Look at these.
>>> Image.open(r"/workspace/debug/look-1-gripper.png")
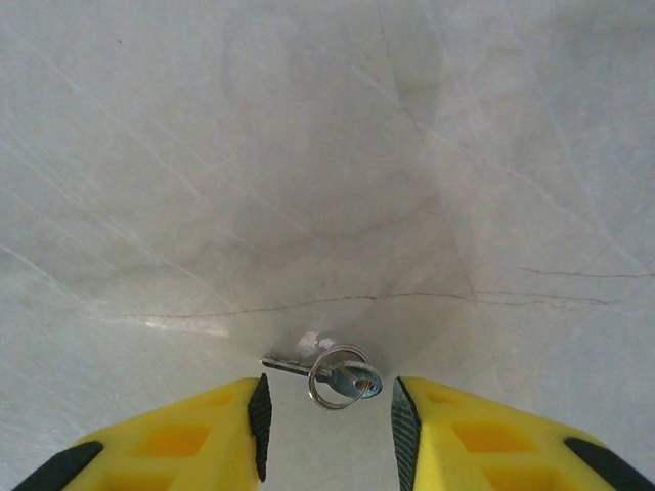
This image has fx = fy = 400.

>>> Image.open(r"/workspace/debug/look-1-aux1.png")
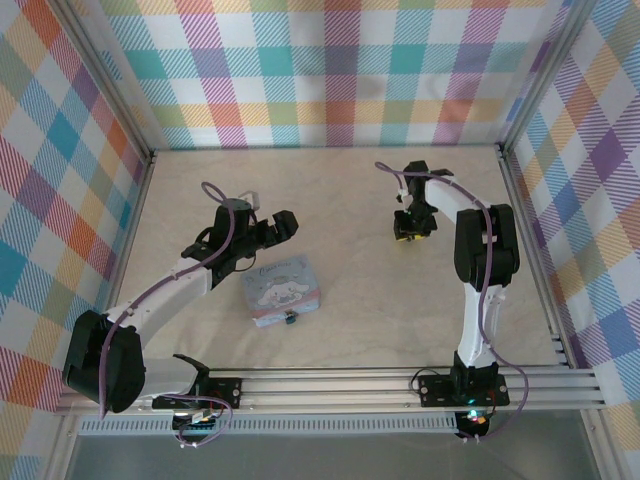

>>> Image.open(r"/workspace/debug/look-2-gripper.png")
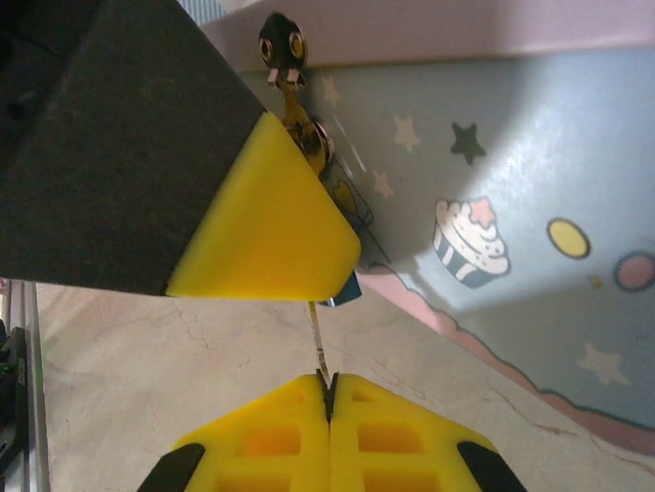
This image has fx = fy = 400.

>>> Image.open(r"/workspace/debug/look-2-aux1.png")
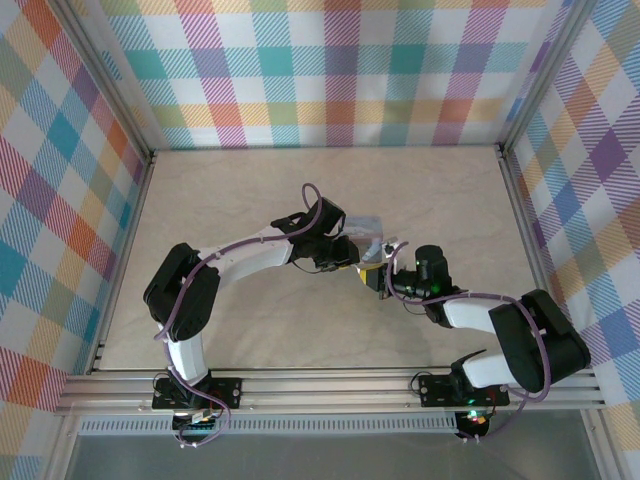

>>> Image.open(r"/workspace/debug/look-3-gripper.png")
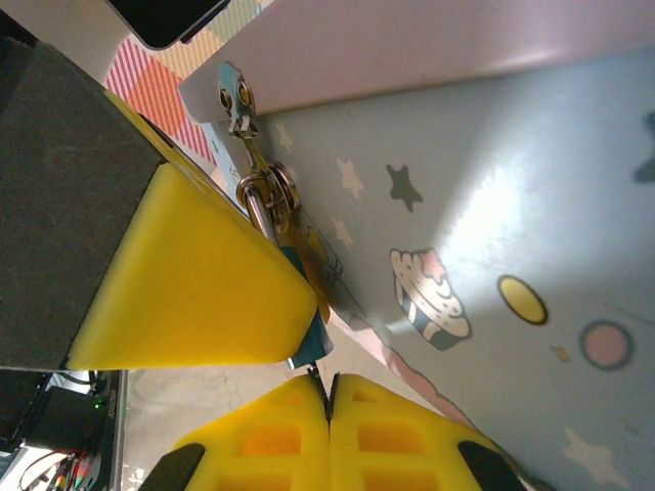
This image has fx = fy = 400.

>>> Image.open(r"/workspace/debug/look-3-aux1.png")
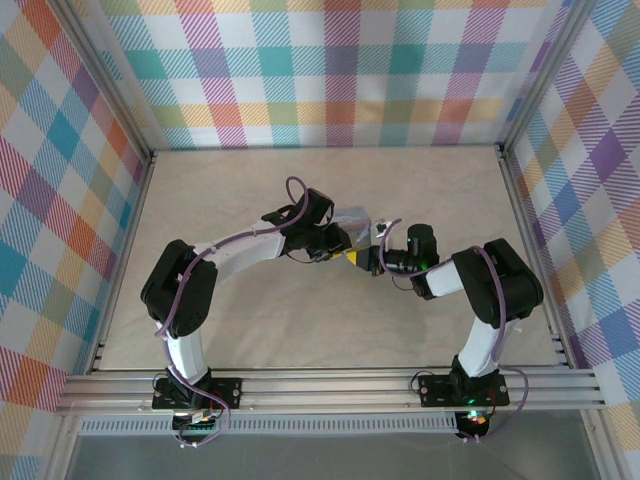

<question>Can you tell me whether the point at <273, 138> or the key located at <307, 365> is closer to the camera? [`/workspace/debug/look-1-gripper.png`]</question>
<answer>the point at <273, 138></answer>
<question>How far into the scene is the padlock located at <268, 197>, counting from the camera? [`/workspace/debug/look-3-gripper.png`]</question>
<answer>3.6 inches</answer>
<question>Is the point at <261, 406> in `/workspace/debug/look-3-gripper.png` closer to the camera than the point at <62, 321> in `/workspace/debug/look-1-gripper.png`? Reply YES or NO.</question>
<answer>YES</answer>
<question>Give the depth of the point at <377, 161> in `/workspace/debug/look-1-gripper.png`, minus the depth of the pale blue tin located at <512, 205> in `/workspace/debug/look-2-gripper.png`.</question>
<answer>0.9 inches</answer>
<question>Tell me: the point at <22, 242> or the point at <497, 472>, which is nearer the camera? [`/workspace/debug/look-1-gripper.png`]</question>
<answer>the point at <497, 472></answer>
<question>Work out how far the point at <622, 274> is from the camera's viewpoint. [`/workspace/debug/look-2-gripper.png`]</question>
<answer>2.0 inches</answer>
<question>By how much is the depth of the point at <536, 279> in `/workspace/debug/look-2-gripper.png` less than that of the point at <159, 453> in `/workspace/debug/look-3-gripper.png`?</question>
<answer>10.2 inches</answer>
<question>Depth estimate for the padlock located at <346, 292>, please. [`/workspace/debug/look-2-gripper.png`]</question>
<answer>3.6 inches</answer>
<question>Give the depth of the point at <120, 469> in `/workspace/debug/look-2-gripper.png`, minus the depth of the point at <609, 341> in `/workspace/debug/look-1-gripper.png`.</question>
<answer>6.1 inches</answer>
